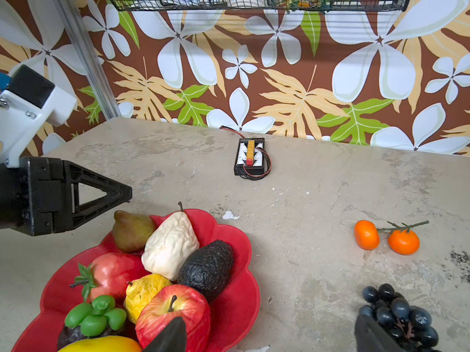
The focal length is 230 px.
how far from the dark pebbled avocado located at column 205, row 271 are the gripper tips right now
Answer in cm. Roughly is fine. Number only.
20

How much farther forward along the tool axis is the red flower-shaped fruit bowl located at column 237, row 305 than the fingertips (cm)? Roughly is fine. Number only.
13

Does the red flower-shaped fruit bowl lie on the left-hand or right-hand side of the gripper?
left

What is the forward (approach-axis) distance from the jaw tips to the small pear-shaped plastic fruit located at column 133, row 227 (cm)? Roughly is fine. Number only.
20

